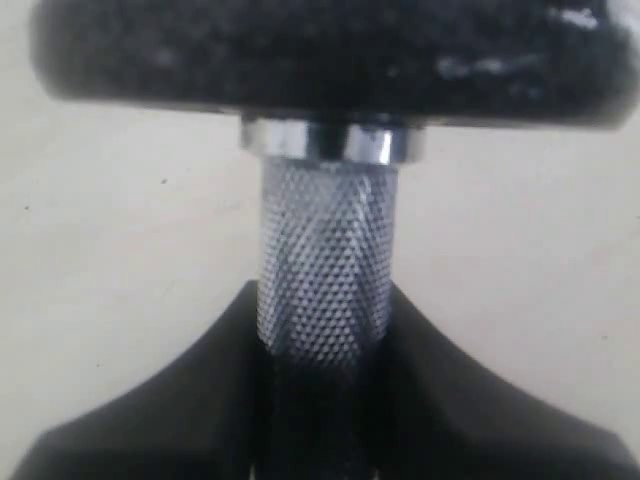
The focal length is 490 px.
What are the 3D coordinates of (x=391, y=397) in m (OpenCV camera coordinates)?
(0.014, 0.034, 0.093)

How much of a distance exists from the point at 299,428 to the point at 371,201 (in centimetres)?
4.6

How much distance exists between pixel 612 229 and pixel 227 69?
191 mm

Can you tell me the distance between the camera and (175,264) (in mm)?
181

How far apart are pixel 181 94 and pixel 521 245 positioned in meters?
0.165

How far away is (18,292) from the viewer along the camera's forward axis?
174 millimetres

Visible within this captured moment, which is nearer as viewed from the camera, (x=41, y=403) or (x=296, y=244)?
(x=296, y=244)

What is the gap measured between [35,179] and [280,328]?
0.136 m

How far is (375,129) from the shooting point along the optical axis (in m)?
0.083

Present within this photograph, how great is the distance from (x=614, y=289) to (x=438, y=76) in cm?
17.3

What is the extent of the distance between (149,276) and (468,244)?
12.1 centimetres

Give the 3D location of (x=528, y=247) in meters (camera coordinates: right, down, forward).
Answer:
(0.083, 0.012, 0.196)

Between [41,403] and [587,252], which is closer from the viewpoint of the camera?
[41,403]

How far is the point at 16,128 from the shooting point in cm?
18.7

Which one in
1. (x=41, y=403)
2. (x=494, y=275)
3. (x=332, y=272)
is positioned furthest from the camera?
(x=494, y=275)

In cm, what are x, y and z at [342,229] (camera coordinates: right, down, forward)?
(0.4, 0.2, 8.8)

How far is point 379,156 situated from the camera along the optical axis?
0.279 feet

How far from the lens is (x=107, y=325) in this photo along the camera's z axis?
0.571ft

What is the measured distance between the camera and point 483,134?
0.206 metres

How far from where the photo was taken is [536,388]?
0.603 ft

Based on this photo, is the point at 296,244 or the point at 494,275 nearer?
the point at 296,244

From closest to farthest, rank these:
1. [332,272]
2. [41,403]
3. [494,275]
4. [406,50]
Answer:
1. [406,50]
2. [332,272]
3. [41,403]
4. [494,275]

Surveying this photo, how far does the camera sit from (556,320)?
19.0cm
